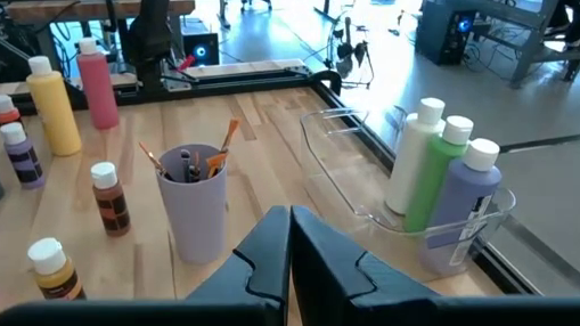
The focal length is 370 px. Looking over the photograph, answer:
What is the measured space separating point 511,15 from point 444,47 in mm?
502

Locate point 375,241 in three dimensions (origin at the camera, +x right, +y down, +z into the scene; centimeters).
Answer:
(11.0, 10.2, 49.1)

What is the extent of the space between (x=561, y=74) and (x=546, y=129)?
1.15 meters

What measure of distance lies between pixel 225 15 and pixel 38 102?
3985mm

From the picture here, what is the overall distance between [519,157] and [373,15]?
109.52 inches

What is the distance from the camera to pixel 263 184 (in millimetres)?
573

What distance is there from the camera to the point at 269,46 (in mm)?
3467

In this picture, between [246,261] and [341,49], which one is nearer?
[246,261]

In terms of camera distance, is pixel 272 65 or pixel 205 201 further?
pixel 272 65

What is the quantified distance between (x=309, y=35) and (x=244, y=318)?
156.70 inches

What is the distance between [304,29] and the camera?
156.55 inches

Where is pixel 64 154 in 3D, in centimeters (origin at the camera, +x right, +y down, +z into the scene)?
(-38.4, -1.5, 59.6)

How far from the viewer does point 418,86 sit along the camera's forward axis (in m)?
2.96

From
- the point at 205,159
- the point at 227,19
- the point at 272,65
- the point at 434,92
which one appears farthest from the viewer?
the point at 227,19

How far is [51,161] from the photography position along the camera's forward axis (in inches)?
22.93

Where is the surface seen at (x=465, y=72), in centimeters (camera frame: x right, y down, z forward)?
(148.4, -77.1, 325.1)

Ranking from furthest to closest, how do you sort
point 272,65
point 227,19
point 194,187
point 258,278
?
point 227,19
point 272,65
point 194,187
point 258,278

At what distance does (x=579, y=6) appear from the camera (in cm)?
293.5

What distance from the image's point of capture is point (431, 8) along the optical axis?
332.6cm

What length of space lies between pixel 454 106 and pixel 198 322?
295.3 cm

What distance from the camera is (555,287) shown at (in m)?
1.49

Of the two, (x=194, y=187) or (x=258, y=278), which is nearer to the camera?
(x=258, y=278)

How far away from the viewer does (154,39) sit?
2.270 feet
